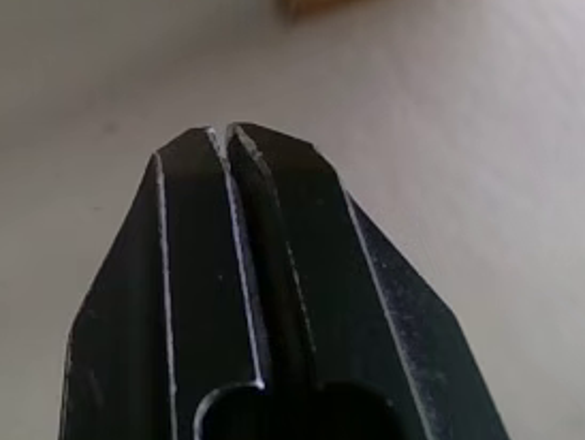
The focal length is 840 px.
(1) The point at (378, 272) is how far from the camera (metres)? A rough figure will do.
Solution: approx. 0.07 m
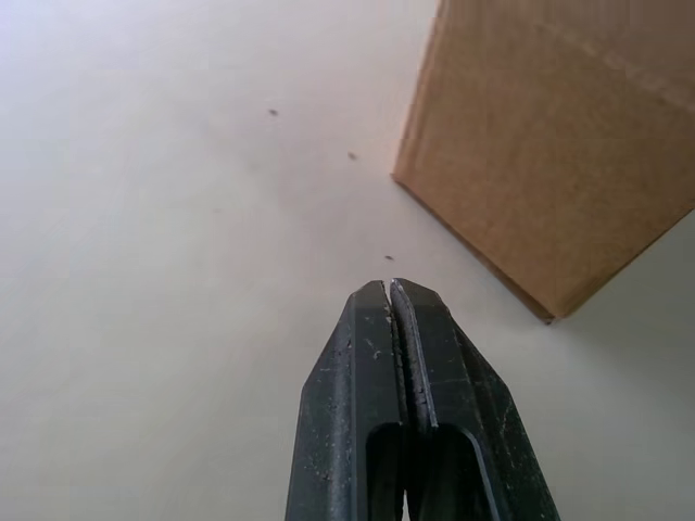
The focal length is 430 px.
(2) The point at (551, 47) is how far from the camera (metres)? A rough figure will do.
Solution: approx. 0.08 m
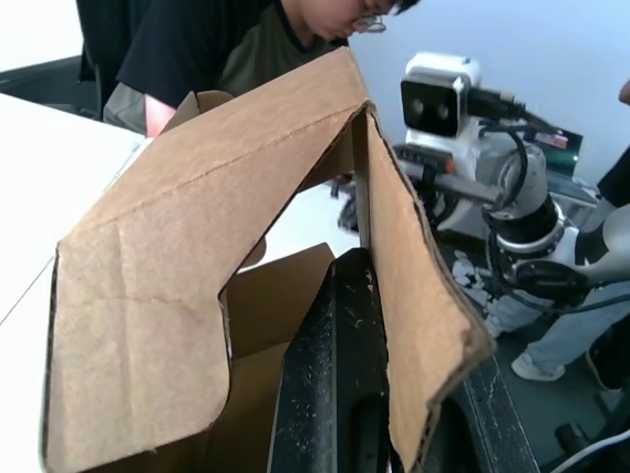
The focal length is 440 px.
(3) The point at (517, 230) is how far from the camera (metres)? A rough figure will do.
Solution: approx. 0.41 m
